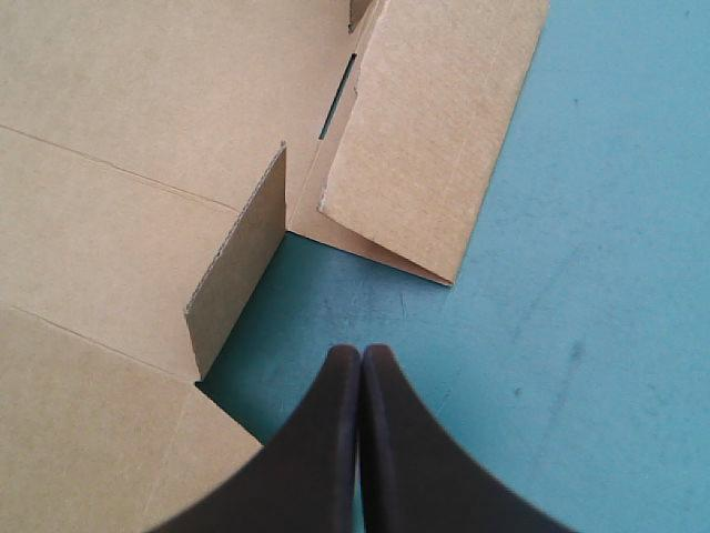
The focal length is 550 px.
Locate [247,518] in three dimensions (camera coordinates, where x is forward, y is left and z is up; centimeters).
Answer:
(6.1, 1.2, -3.0)

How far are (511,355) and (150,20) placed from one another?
314 mm

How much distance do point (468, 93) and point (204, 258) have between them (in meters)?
0.17

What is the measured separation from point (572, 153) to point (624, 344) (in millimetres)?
108

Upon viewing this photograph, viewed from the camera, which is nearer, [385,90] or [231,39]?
[385,90]

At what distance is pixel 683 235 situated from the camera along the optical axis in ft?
0.97

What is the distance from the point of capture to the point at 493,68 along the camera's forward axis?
0.992 ft

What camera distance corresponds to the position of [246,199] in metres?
0.33

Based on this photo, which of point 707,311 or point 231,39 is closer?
point 707,311

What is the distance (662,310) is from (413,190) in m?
0.15

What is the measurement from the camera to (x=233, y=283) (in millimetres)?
260

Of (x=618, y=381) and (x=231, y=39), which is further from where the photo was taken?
(x=231, y=39)

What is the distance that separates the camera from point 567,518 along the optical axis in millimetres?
270

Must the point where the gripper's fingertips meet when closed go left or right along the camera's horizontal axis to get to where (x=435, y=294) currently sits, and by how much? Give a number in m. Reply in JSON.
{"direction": "right", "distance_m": 0.044}

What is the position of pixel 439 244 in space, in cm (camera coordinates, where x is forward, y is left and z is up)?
(28.8, -4.5, -0.2)

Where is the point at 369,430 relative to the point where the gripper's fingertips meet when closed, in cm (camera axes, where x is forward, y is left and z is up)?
(-3.0, -0.1, 0.0)

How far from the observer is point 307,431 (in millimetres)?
83

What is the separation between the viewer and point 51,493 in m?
0.28

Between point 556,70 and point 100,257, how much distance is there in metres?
0.29

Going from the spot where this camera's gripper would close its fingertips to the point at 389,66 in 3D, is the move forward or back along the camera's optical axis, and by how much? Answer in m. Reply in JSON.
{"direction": "forward", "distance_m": 0.137}

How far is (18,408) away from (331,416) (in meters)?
0.28

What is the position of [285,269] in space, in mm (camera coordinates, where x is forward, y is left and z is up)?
(319, 40, -17)

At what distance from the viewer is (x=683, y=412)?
27.6 cm

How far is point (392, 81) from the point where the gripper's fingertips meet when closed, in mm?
176

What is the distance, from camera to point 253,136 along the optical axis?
0.34 meters
